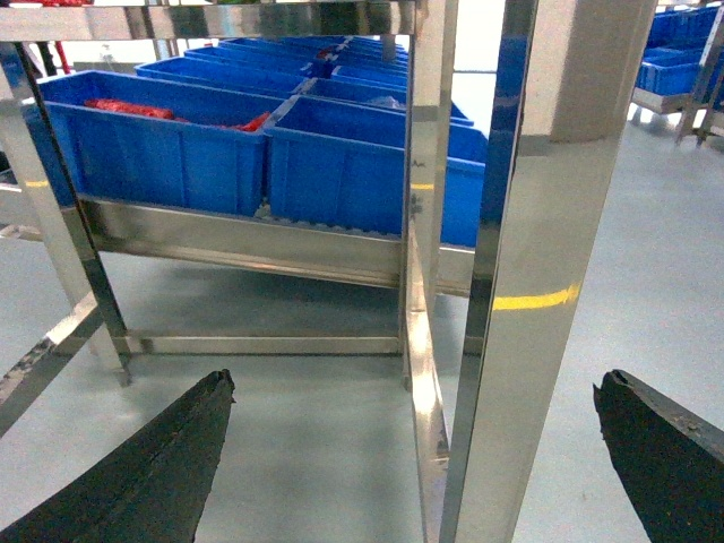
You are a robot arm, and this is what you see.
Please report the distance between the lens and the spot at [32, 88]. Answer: Around 25.3 inches.
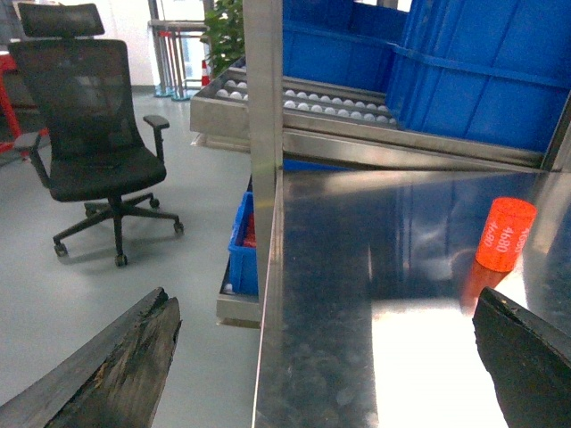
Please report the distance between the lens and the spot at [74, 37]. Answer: Around 66.2 inches.
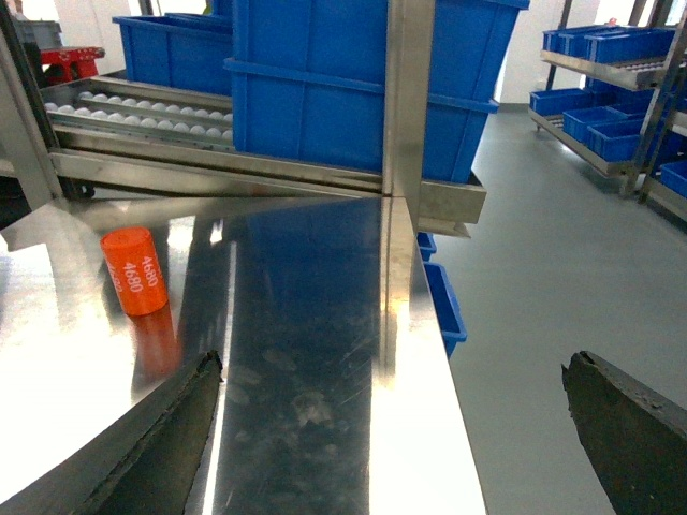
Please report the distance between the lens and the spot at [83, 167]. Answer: Around 29.1 inches.
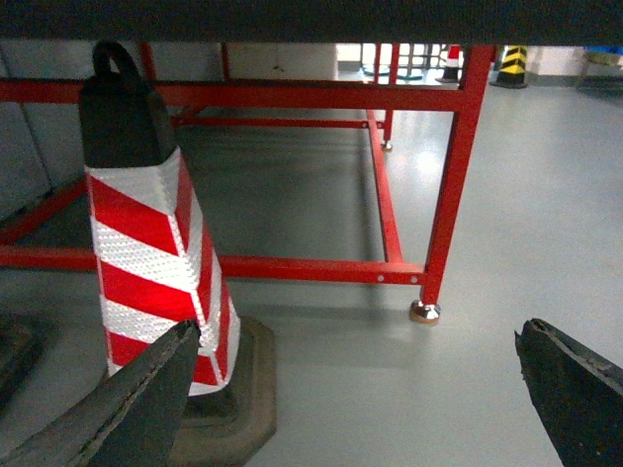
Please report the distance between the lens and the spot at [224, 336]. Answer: Around 29.0 inches.
